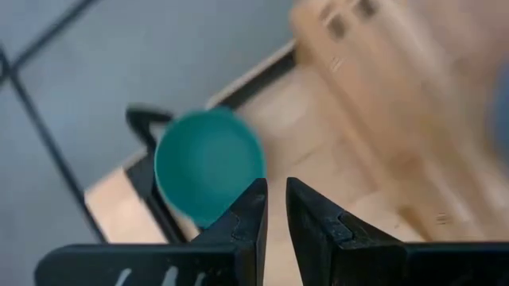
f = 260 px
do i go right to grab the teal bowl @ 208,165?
Nope.
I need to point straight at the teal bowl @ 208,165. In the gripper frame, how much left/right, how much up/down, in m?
left 0.083 / down 0.105
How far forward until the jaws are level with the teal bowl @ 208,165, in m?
0.256
